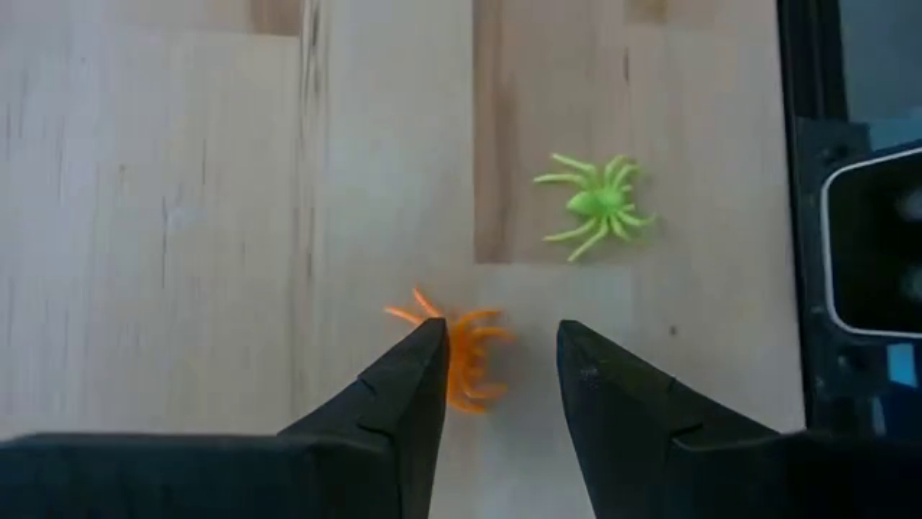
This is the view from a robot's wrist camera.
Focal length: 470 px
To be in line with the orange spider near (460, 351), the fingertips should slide 0.011 metres to the left.
